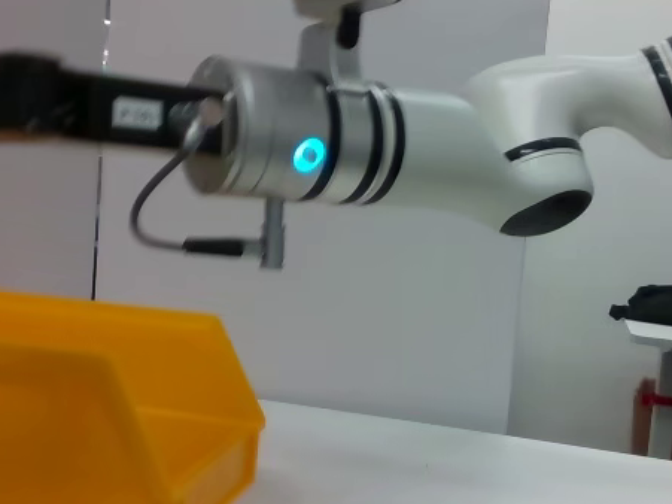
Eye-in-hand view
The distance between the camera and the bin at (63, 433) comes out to 43.0cm.
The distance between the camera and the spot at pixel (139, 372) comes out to 55.9cm.
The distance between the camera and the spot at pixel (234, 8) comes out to 84.3cm.
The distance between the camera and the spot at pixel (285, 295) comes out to 85.8cm.
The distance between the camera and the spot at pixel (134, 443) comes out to 41.9cm.
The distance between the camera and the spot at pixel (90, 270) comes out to 88.9cm.
